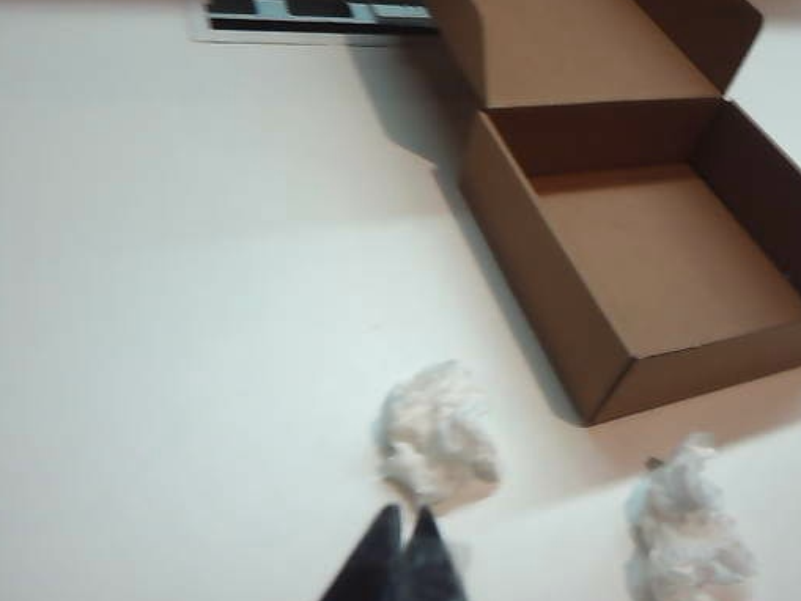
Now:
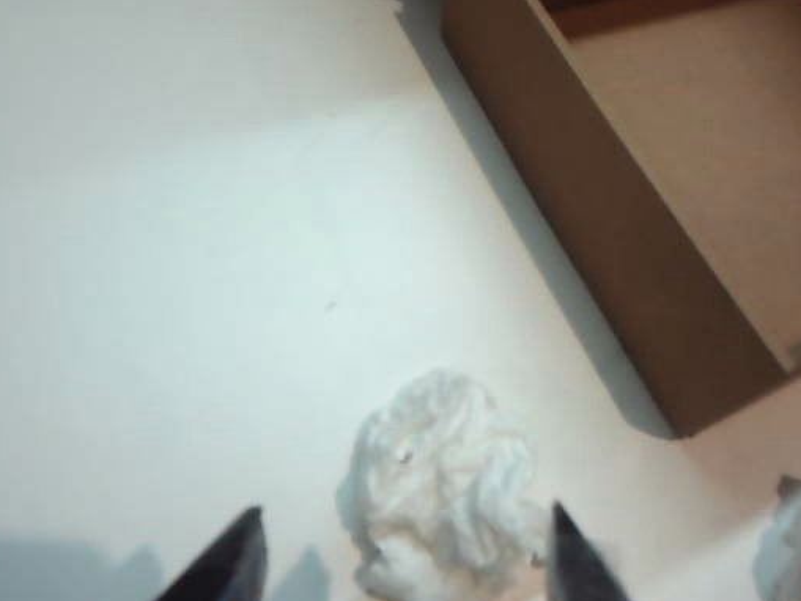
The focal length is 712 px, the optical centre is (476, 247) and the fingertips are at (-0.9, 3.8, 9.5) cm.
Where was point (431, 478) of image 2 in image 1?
[428, 409]
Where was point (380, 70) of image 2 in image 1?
[416, 202]
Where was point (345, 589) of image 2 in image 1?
[370, 475]
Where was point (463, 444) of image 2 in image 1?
[449, 393]
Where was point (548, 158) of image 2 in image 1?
[516, 254]
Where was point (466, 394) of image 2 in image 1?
[452, 369]
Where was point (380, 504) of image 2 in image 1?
[396, 418]
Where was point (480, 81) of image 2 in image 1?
[480, 212]
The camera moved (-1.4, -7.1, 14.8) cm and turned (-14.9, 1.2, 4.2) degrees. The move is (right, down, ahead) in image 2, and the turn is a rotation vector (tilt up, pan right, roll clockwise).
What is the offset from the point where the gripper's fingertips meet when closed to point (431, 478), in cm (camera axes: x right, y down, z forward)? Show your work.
In image 1: (428, 409)
Lens distortion: small
Without the rotation = (428, 409) rotated by (14.9, -1.2, -4.2) degrees = (419, 225)
Shift in y = 225 - 478 = -253 px
Pixels from centre = 225 - 247 = -22 px
Depth = (focal length * move down - pixels from centre * move ahead) / shift = (712 * (-7.1) - (-22) * 14.8) / (-253) = (-5055.2 - (-325.6)) / (-253) = -4729.6 / (-253) = 18.7 cm
Right of the camera = (x - centre x) * depth / focal length = (431 - 476) * 18.7 / 712 = -1.2 cm
Down from the camera = (y - centre y) * depth / focal length = (478 - 247) * 18.7 / 712 = 6.1 cm
From the fingertips = (right, down, depth) - fingertips = (-1.2, 6.1, 18.7) - (-0.9, 3.8, 9.5) = (-0.3, 2.3, 9.2) cm
Between the fingers? no
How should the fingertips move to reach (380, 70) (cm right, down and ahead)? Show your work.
In image 1: (416, 202)
Lens distortion: small
Without the rotation = (416, 202) rotated by (14.9, -1.2, -4.2) degrees = (387, 14)
Shift in y = 14 - 70 = -56 px
Pixels from centre = 14 - 247 = -233 px
Depth = (focal length * move down - pixels from centre * move ahead) / shift = (712 * (-7.1) - (-233) * 14.8) / (-56) = (-5055.2 - (-3448.4)) / (-56) = -1606.8 / (-56) = 28.7 cm
Right of the camera = (x - centre x) * depth / focal length = (380 - 476) * 28.7 / 712 = -3.9 cm
Down from the camera = (y - centre y) * depth / focal length = (70 - 247) * 28.7 / 712 = -7.1 cm
From the fingertips = (right, down, depth) - fingertips = (-3.9, -7.1, 28.7) - (-0.9, 3.8, 9.5) = (-3.0, -10.9, 19.2) cm
Between the fingers? no
